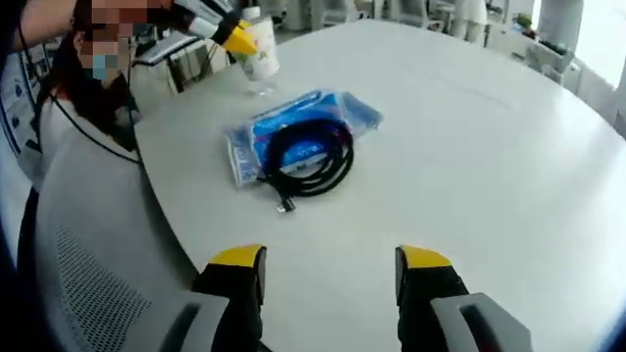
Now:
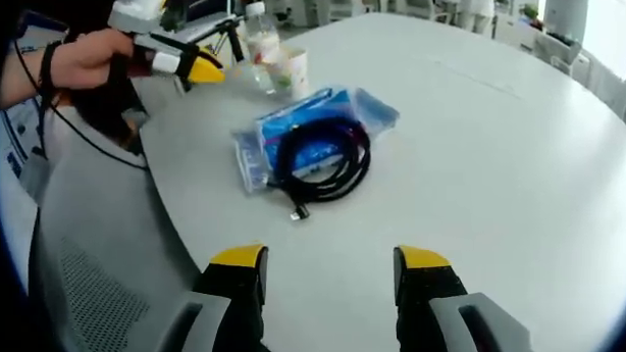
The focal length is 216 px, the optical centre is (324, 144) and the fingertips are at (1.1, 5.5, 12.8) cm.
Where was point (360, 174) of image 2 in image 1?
[343, 170]
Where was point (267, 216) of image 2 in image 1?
[256, 211]
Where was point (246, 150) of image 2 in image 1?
[237, 147]
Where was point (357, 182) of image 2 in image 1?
[340, 178]
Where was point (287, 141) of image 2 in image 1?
[276, 139]
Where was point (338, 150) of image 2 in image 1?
[324, 149]
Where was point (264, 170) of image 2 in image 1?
[254, 166]
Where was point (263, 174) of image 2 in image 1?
[252, 170]
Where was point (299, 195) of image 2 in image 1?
[285, 189]
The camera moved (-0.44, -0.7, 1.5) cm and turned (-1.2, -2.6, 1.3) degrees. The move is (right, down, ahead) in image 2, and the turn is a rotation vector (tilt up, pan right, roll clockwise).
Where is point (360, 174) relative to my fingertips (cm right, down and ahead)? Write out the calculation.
Same point in image 1: (343, 170)
Lens distortion: small
Without the rotation = (343, 170) rotated by (1.2, 2.6, -1.3) degrees = (353, 165)
Parallax in y = 165 - 174 = -9 px, too small to triangulate
Estimated depth ≈ 22.8 cm
Right of the camera = (x - centre x) · depth / focal length = (360 - 324) · 22.8 / 216 = 3.8 cm
Down from the camera = (y - centre y) · depth / focal length = (174 - 144) · 22.8 / 216 = 3.2 cm
From the fingertips = (right, down, depth) - fingertips = (3.8, 3.2, 22.8) - (1.1, 5.5, 12.8) = (2.7, -2.3, 10.0) cm
Is that point where the fingertips would close? no
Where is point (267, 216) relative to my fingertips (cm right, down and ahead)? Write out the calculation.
Same point in image 1: (256, 211)
Lens distortion: small
Without the rotation = (256, 211) rotated by (1.2, 2.6, -1.3) degrees = (268, 207)
Parallax in y = 207 - 216 = -9 px, too small to triangulate
Estimated depth ≈ 21.5 cm
Right of the camera ≈ -6.1 cm
Down from the camera ≈ 7.7 cm
From the fingertips = (right, down, depth) - fingertips = (-6.1, 7.7, 21.5) - (1.1, 5.5, 12.8) = (-7.2, 2.2, 8.7) cm
Is that point where the fingertips would close? no
